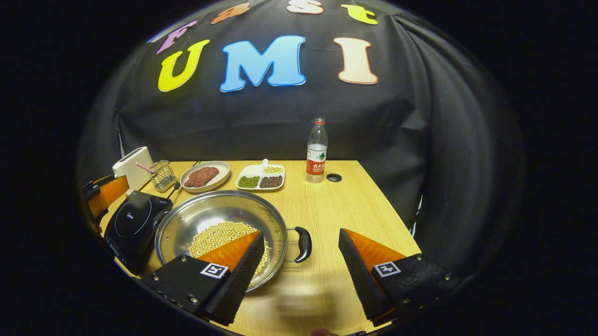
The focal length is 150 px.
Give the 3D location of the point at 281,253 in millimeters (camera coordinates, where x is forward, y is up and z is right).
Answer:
(194, -139, -27)

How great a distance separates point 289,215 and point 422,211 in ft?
2.12

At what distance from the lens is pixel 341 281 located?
0.19 m

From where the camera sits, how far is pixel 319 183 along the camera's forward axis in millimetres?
486

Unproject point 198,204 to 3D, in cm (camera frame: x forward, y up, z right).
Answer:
(28.8, -8.7, -24.0)

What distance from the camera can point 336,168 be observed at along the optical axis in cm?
57.7

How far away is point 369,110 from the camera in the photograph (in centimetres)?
51.1

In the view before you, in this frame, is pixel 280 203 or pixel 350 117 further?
pixel 350 117

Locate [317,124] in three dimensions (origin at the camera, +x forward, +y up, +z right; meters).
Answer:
(0.415, 0.155, 0.051)

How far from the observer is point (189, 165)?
602mm

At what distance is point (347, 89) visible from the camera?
47.7cm

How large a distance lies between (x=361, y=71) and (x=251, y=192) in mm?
647

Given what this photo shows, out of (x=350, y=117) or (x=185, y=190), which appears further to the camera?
(x=350, y=117)

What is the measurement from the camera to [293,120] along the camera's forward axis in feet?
1.82

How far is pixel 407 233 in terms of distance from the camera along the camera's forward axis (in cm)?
26.8

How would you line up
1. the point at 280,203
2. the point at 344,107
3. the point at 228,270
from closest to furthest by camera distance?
the point at 228,270 → the point at 280,203 → the point at 344,107

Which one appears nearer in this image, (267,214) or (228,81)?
(267,214)

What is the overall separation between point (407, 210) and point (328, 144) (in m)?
0.56

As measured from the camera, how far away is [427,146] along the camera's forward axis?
47.7cm

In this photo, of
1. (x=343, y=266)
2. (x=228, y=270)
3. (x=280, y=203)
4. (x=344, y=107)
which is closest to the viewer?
(x=228, y=270)

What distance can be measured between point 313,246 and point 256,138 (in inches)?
20.00

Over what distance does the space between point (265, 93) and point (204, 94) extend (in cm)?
28.0

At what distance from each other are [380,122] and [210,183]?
0.71 meters
